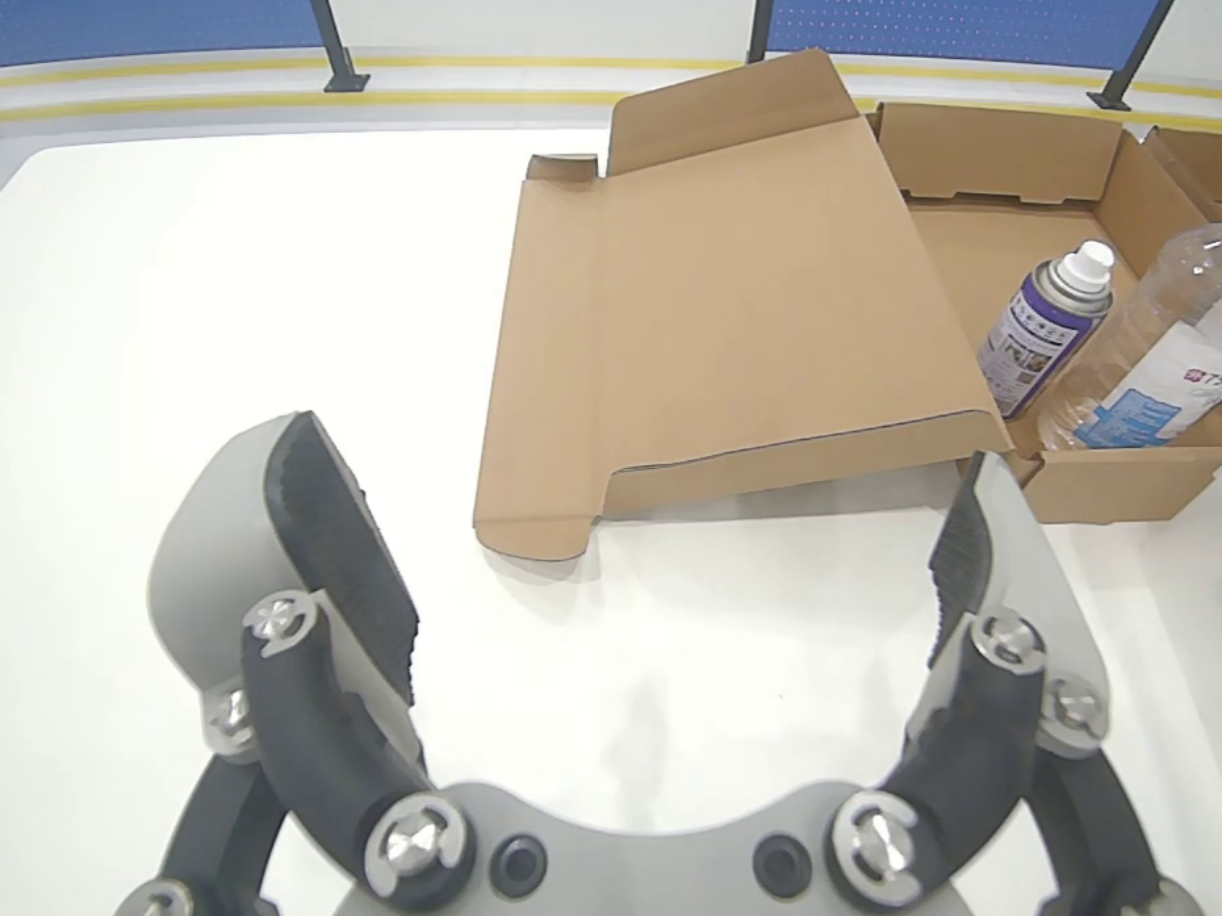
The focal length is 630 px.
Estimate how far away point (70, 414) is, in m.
0.363
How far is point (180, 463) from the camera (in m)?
0.346
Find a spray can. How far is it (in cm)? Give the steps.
Location: (1049, 334)
Opposite edges: (1013, 294), (1078, 350)
Span in the image = sqrt((1078 - 1013)**2 + (350 - 294)**2) = 86 px
Real span ~ 4.6 cm
Depth = focal length * real span / span in the image = 630 * 4.6 / 86 = 33.7 cm
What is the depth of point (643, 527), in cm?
33.4
